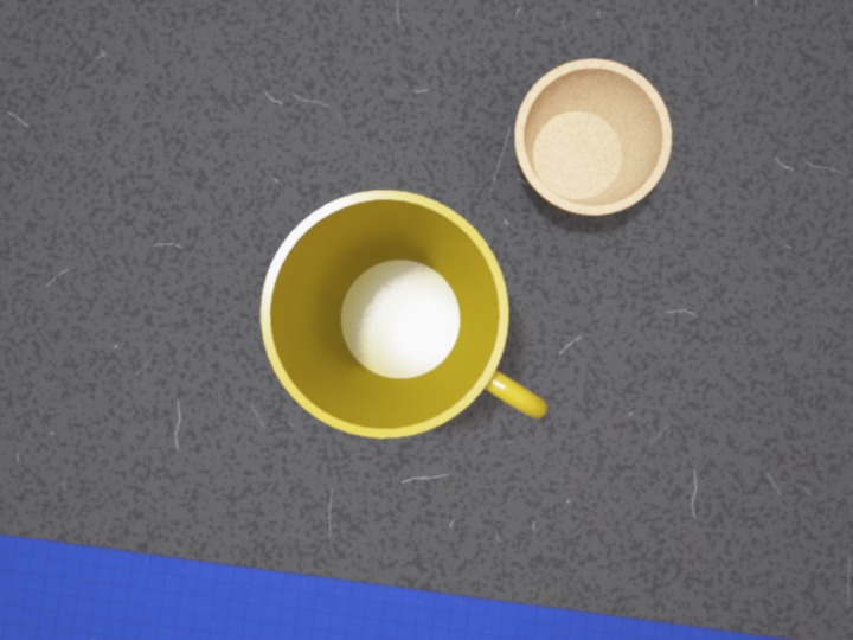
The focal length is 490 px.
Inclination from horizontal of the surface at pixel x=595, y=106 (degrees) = 61
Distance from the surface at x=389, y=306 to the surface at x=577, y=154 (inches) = 6.0
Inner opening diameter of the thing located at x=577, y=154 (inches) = 3.1
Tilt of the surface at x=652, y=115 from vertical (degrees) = 13
